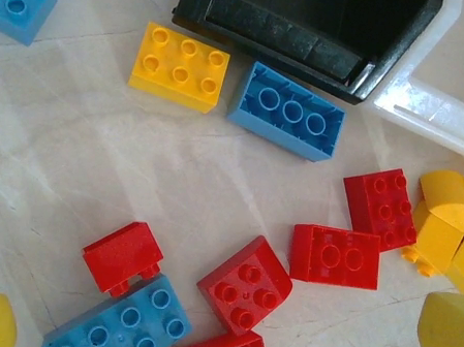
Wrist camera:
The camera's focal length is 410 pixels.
[INFO] the light blue brick at pixel 279,111 width: 35 mm
[INFO] the yellow brick at pixel 181,69 real width: 47 mm
[INFO] the light blue brick at pixel 279,111 maximum length: 66 mm
